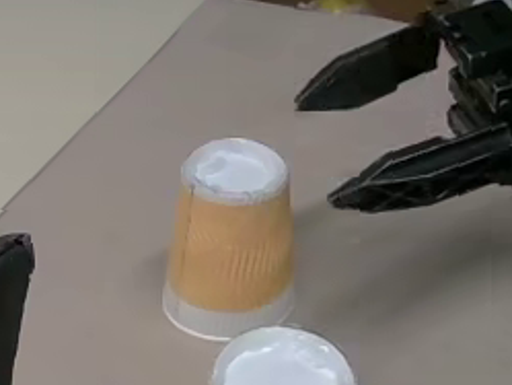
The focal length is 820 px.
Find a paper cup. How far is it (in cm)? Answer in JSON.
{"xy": [231, 252], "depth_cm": 38.2}
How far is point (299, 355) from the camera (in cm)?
29.1
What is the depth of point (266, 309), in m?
0.405
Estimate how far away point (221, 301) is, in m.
0.397
